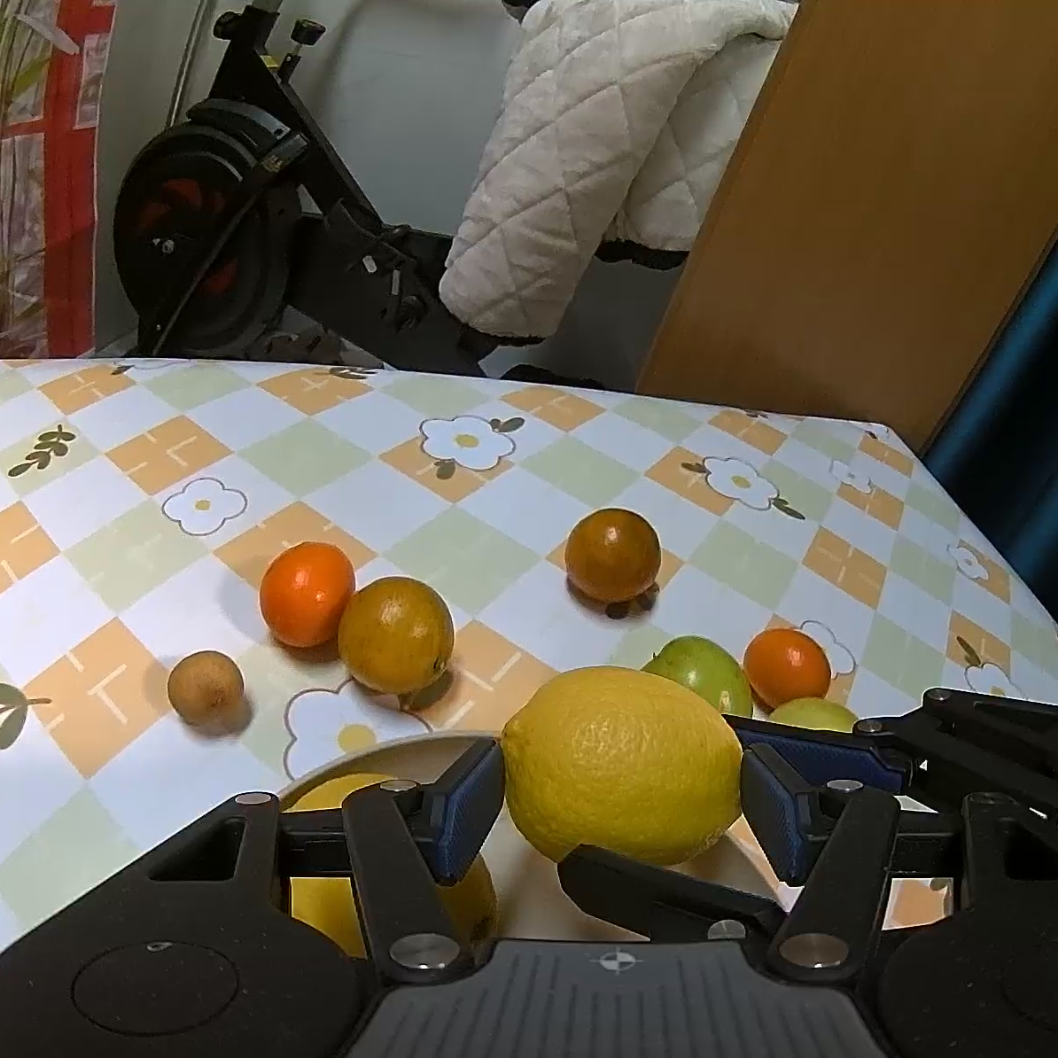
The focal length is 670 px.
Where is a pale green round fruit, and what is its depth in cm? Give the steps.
Position in the image: (690, 662)
Edge pixels: (663, 648), (752, 696)
Size in pixels = √((752 − 663)² + (696 − 648)²) = 101 px
Actual size ≈ 4.0 cm
Distance = focal length × actual size ÷ size in pixels = 670 × 4.0 ÷ 101 = 26.5 cm
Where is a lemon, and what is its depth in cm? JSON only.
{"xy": [622, 761], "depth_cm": 14.4}
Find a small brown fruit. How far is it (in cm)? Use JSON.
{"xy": [203, 686], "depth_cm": 19.2}
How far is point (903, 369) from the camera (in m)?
0.602
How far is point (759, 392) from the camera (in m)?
0.655
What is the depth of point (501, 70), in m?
0.887
